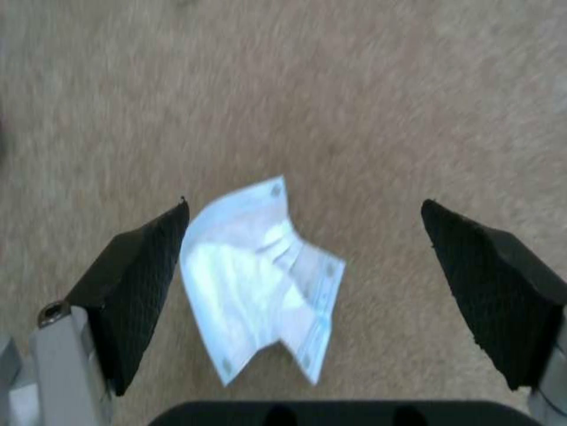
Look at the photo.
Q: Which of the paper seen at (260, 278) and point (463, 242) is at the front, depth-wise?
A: Point (463, 242).
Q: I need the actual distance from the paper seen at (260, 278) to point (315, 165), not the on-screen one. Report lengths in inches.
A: 3.1 inches.
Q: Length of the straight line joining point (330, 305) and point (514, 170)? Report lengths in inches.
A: 6.5 inches.
